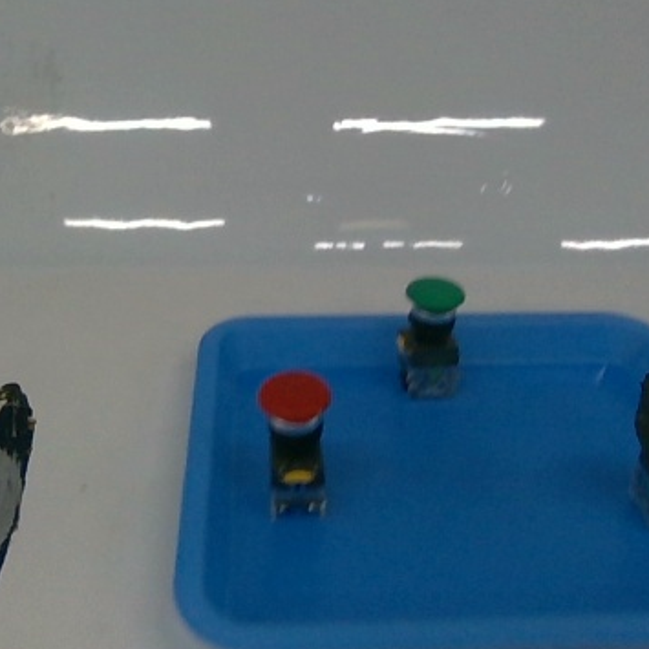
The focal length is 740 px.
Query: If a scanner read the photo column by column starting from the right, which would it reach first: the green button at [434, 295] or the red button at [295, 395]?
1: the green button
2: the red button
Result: 1
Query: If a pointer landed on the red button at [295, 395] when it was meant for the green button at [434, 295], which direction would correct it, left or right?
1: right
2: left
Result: 1
